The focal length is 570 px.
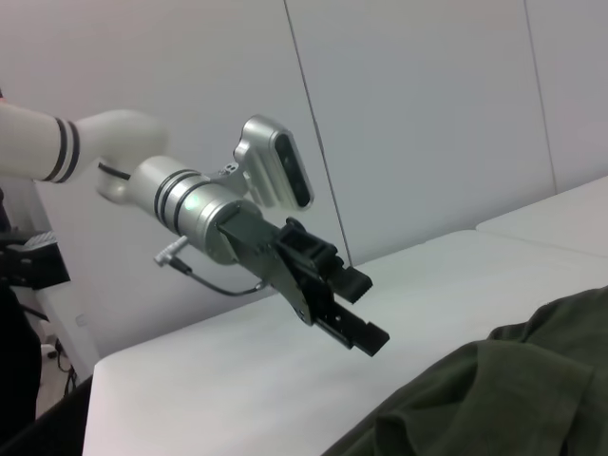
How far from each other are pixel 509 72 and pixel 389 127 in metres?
0.225

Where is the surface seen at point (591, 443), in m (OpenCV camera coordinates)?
(0.173, 0.131, 0.356)

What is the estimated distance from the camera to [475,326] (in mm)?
575

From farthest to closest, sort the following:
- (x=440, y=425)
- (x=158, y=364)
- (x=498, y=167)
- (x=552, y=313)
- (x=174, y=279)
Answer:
(x=498, y=167)
(x=174, y=279)
(x=158, y=364)
(x=552, y=313)
(x=440, y=425)

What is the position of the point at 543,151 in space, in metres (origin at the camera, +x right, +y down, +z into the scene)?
(0.395, -0.133, 0.979)

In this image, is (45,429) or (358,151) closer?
(45,429)

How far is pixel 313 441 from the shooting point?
0.460 metres

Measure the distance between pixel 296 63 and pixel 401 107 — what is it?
0.585 feet

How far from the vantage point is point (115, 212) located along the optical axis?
80.4cm

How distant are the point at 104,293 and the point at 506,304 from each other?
1.776ft

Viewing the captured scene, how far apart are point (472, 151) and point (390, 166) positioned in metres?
0.145

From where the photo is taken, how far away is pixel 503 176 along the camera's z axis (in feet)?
3.164

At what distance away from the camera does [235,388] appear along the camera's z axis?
600 mm

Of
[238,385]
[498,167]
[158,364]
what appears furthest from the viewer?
[498,167]

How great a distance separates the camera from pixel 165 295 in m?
0.842

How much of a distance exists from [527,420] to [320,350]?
0.964 feet

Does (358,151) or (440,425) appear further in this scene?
(358,151)

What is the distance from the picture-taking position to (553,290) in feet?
1.995

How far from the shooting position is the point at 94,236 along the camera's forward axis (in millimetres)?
803

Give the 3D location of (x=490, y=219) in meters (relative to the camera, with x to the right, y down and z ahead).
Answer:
(0.294, -0.017, 0.938)

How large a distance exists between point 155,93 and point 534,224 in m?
0.572

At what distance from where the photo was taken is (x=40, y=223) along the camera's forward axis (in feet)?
15.288
